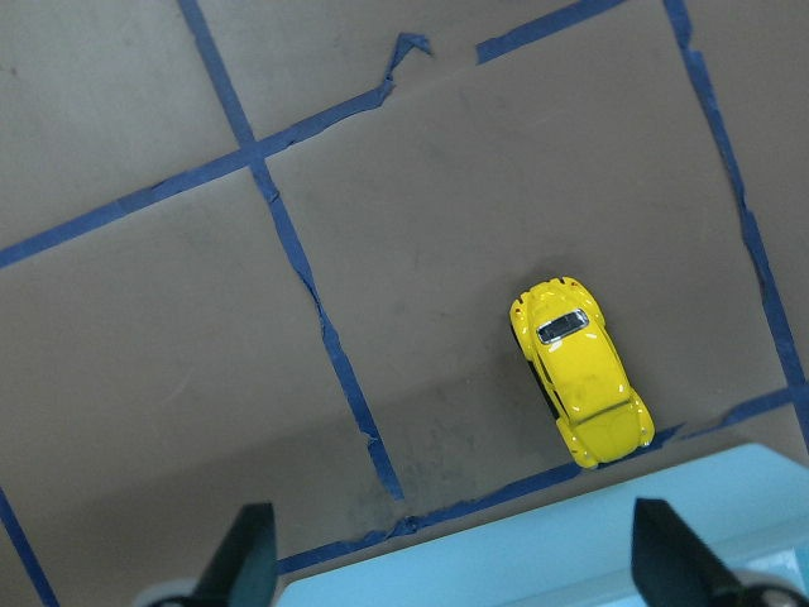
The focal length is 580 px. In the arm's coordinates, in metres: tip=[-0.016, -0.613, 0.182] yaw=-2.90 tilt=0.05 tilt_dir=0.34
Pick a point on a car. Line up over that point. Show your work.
Car: at (599, 411)
Going straight down, the gripper lands at: (444, 372)
Offset right in the picture ≈ 0.079 m
Offset up in the picture ≈ -0.013 m
Picture right, in the arm's axes = (cos(yaw), sin(yaw)) = (cos(-2.90), sin(-2.90)) = (-0.971, -0.239)
Picture up, in the arm's axes = (-sin(yaw), cos(yaw)) = (0.239, -0.971)
Move = offset right × picture right + offset up × picture up = 0.079 × (-0.971, -0.239) + (-0.013) × (0.239, -0.971) = (-0.080, -0.006) m
Target = tip + move = (-0.016, -0.613) + (-0.080, -0.006) = (-0.096, -0.619) m
Distance to move = √((-0.080)² + (-0.006)²) = 0.080 m
Lined up already (within 0.02 m)? 0.080 ≥ 0.02, so no
